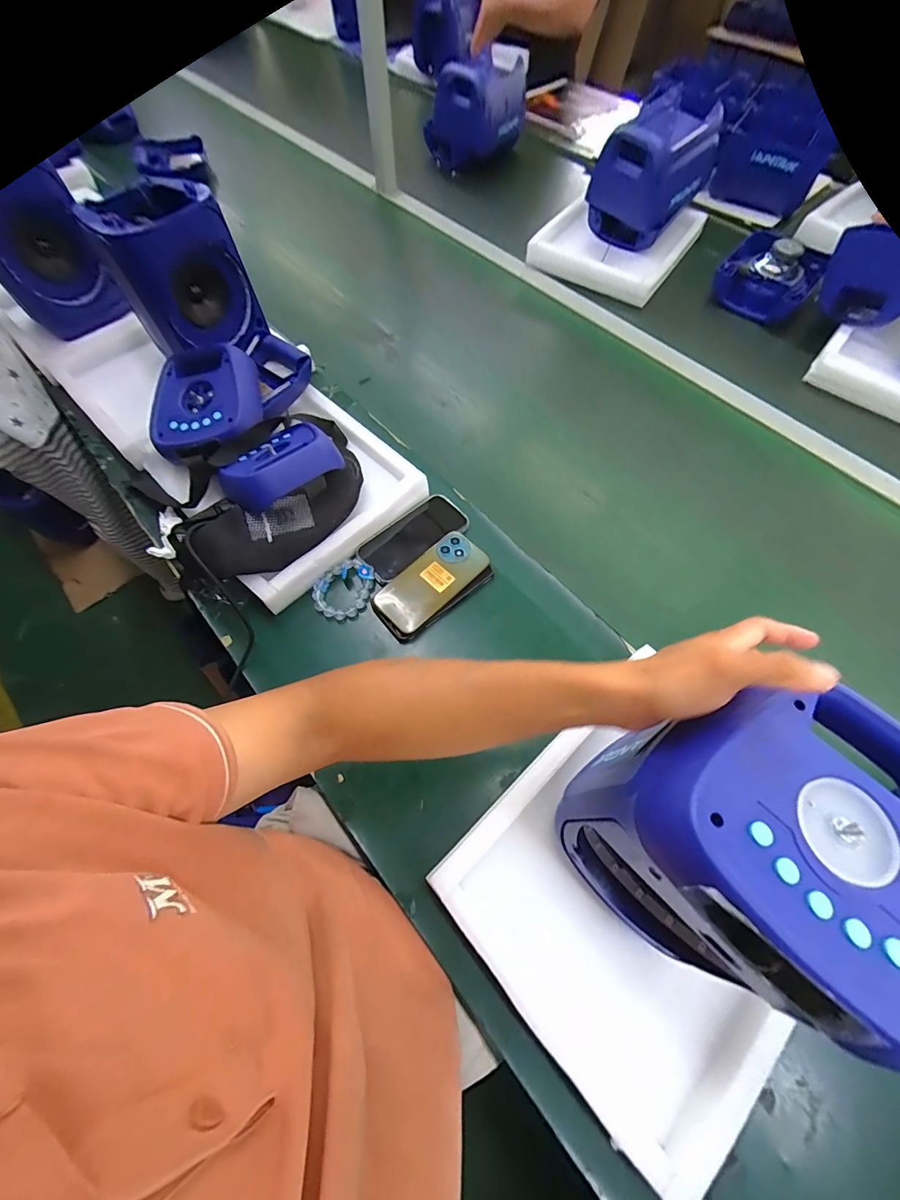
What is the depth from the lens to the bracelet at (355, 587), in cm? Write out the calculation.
Opposite edges: (321, 615), (371, 567)
True size parallel to the image plane ≈ 9.2 cm
Size in pixels = √((371 - 321)² + (615 - 567)²) = 69 px
Focal length ≈ 420 px
Distance = focal length × true size / size in pixels = 420 × 9.2 / 69 = 56.0 cm
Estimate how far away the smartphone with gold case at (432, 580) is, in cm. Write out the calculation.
Opposite edges: (384, 623), (480, 548)
True size parallel to the image plane ≈ 16.1 cm
Size in pixels = √((480 - 384)² + (623 - 548)²) = 122 px
Distance = focal length × true size / size in pixels = 420 × 16.1 / 122 = 55.4 cm
